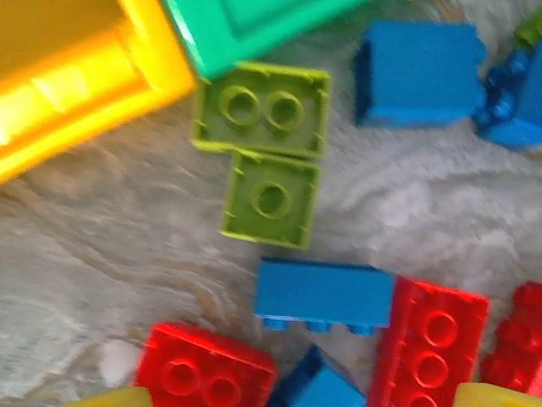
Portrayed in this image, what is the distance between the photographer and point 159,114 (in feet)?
0.641

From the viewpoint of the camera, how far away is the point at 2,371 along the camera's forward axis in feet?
0.619

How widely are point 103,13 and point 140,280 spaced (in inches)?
4.19

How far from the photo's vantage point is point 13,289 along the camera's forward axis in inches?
7.49

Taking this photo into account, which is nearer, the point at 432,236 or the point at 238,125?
the point at 238,125

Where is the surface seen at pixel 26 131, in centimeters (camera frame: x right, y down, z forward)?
(-7.9, -2.3, 15.7)

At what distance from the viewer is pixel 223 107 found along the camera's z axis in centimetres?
17.3

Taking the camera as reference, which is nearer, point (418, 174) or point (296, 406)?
point (296, 406)

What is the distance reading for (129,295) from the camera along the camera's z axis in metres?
0.192

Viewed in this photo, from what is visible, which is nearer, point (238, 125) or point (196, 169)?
point (238, 125)

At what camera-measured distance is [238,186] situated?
0.174m

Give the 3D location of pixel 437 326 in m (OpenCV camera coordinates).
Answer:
(0.064, 0.047, 0.174)

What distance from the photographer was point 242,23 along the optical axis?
159 millimetres

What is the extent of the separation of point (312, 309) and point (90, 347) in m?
0.095

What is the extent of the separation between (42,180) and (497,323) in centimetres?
19.9

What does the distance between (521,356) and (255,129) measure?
0.446 feet

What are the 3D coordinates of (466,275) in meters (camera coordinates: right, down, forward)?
(0.084, 0.031, 0.196)

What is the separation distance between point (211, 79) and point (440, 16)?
10.4 cm

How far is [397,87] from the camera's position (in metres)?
0.166

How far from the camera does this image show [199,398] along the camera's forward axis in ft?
0.558

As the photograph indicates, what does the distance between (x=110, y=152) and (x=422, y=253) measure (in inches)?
5.34
